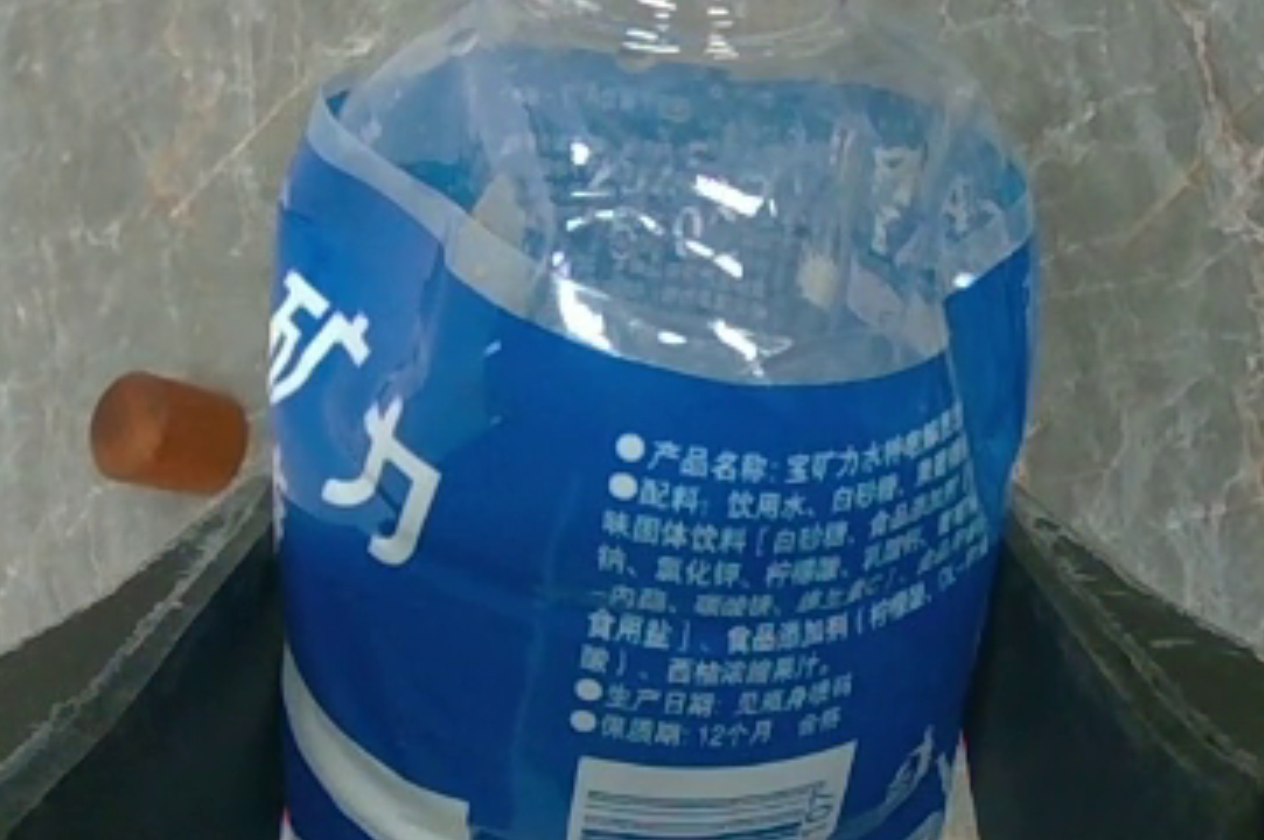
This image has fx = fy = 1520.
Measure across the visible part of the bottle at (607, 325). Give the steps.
Actual size ≈ 5.8 cm
Edge pixels: (271, 325), (1031, 325)
Size in pixels = 1031 − 271 = 760 px
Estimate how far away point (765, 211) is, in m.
0.10
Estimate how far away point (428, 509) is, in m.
0.10
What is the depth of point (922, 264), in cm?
10.3
